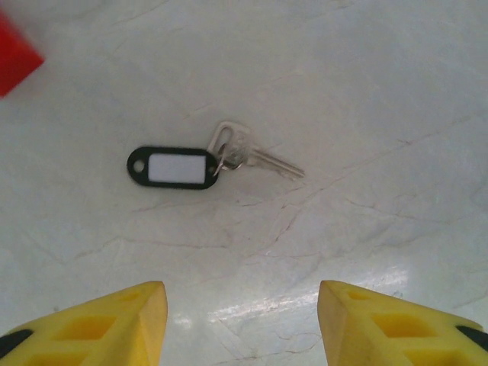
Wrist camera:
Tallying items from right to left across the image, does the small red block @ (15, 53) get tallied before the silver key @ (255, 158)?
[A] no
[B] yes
A
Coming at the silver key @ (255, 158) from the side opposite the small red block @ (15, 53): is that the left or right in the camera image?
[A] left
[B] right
B
